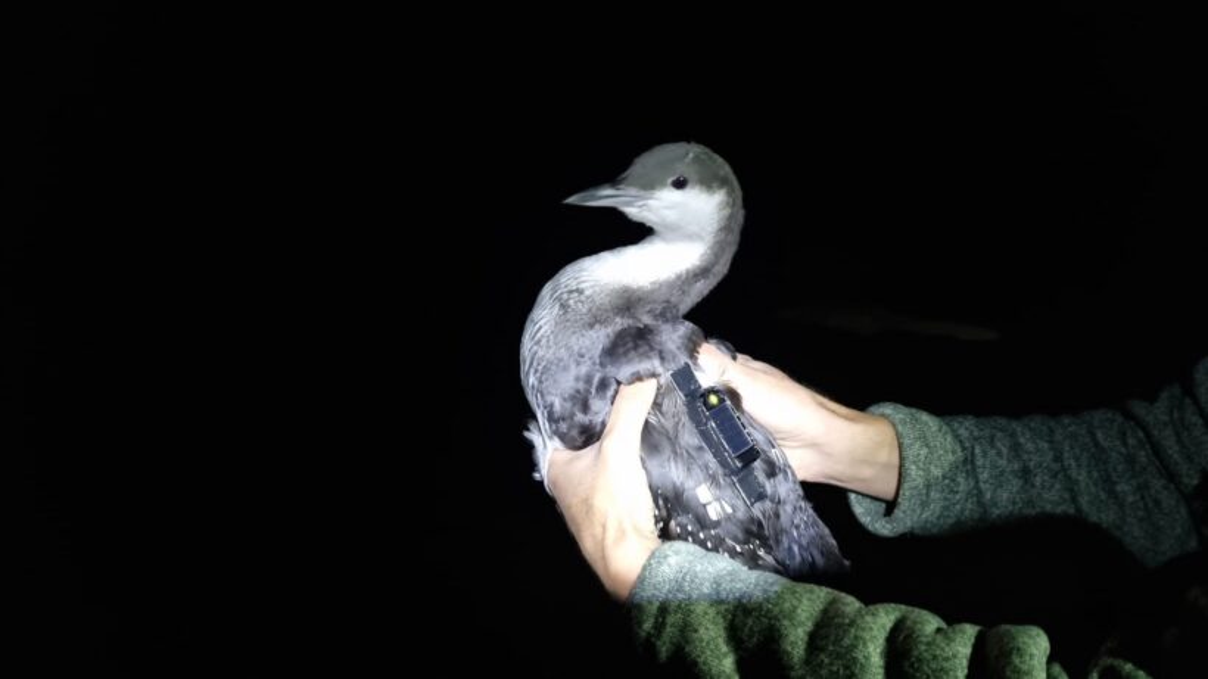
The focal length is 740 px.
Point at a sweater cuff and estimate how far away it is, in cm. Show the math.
Pixel: (699, 576)
Opposite edges: (638, 575), (785, 582)
Apparent size = √((785 - 638)² + (582 - 575)²) = 147 px
Physical size ≈ 10.0 cm
Distance = focal length · physical size / apparent size = 740 · 10.0 / 147 = 50.3 cm
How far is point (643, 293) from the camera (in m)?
0.694
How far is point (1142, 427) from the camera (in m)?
0.713
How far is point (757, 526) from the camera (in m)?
0.665
